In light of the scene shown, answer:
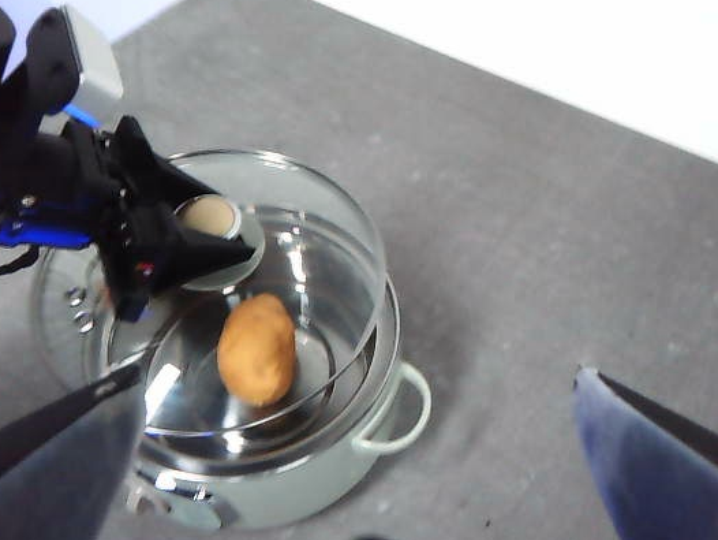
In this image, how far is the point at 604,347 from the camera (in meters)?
0.597

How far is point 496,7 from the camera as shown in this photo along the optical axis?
77.8 cm

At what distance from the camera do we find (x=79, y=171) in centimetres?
33.9

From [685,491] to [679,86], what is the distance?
72.8 cm

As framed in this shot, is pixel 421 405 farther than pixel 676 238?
No

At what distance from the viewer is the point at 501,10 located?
2.549ft

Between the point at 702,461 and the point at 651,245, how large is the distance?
635 mm

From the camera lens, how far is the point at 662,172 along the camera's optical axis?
2.382 feet

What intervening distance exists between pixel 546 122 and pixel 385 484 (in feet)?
1.638

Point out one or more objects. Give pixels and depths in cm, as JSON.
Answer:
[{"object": "potato", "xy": [257, 347], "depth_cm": 48.5}]

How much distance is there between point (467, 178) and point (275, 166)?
0.304m

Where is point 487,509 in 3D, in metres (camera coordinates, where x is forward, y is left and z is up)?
(0.514, -0.107, -0.198)

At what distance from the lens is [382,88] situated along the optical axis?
2.719ft

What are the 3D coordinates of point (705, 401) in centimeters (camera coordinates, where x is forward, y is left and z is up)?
(56.3, -31.5, -11.9)

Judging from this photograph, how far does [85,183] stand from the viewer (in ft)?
1.115

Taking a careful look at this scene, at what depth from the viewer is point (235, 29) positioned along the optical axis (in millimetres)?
912

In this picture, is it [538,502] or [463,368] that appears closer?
[538,502]

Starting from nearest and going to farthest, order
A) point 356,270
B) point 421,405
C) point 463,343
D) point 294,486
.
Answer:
point 294,486 → point 356,270 → point 421,405 → point 463,343
